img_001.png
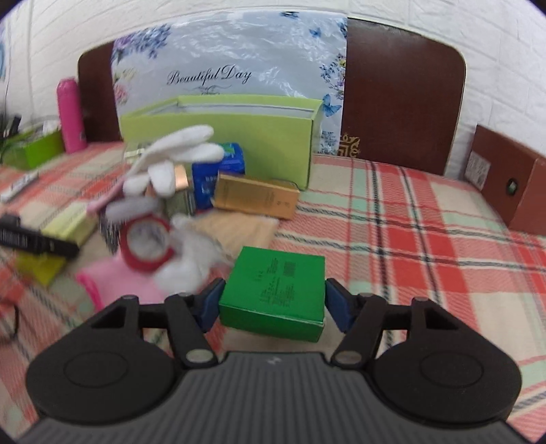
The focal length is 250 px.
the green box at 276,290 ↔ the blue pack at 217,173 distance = 150 mm
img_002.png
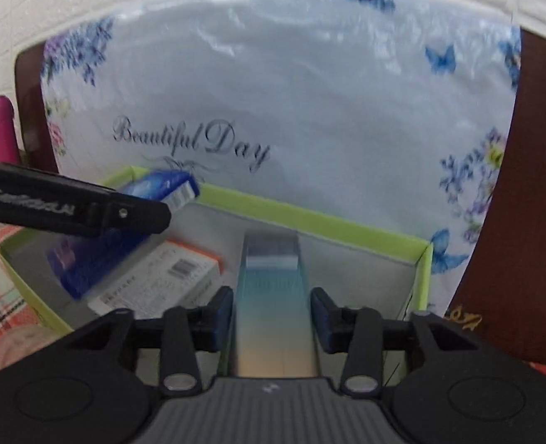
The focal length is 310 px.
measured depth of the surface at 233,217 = 246 mm
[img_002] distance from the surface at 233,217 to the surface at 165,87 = 120 mm
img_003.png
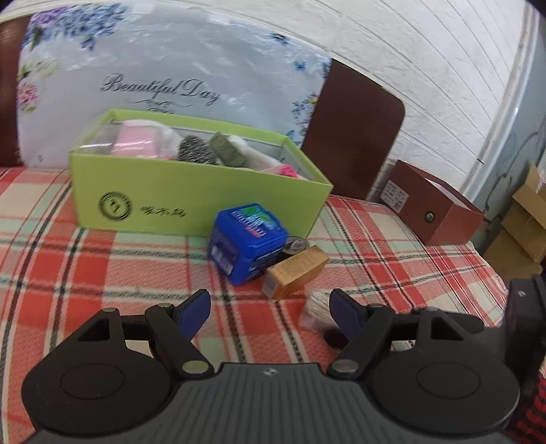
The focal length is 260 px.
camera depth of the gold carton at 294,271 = 241 mm
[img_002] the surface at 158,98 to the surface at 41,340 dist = 234 mm
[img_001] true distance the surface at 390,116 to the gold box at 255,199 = 286 mm
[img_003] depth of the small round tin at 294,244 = 293 mm
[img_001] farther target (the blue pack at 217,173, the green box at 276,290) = the blue pack
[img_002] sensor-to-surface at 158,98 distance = 230 mm
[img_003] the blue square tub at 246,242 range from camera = 214 mm
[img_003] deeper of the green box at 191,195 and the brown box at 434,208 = the brown box
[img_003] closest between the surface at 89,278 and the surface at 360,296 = the surface at 89,278
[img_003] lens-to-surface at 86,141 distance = 199 mm
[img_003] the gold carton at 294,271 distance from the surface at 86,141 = 253 mm
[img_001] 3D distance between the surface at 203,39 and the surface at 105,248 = 376 mm
